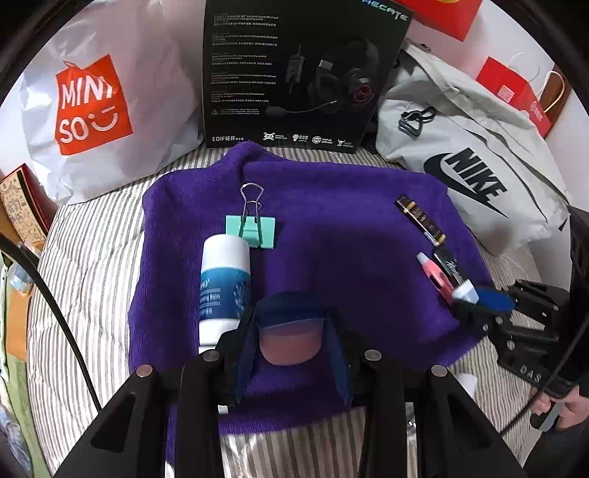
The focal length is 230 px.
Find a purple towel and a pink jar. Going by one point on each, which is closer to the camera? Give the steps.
Purple towel: pixel (331, 235), depth: about 21.3 cm
Pink jar: pixel (291, 342), depth: about 10.0 cm
Comparison: 10.0 < 21.3
Closer: pink jar
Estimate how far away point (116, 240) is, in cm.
18.0
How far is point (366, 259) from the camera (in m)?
0.207
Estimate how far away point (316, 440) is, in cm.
12.9
